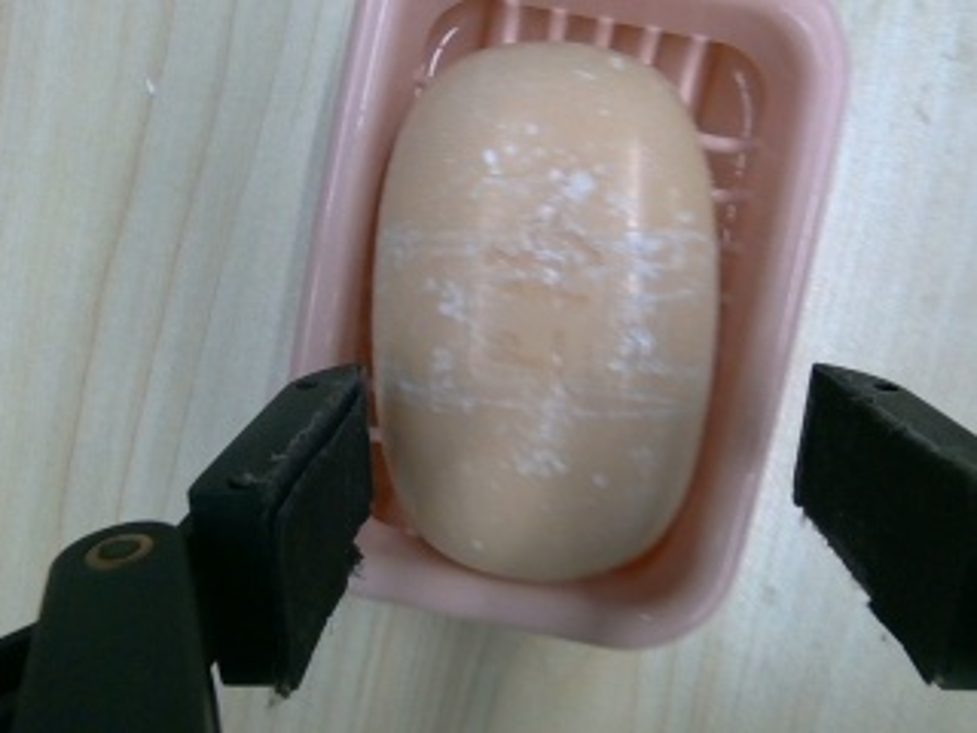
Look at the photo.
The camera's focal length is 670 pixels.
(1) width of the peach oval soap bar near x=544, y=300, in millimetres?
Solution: 56 millimetres.
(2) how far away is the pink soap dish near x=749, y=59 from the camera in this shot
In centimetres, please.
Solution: 12.5 centimetres.
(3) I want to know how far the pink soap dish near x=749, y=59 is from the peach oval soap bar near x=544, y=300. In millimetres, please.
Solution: 66 millimetres.
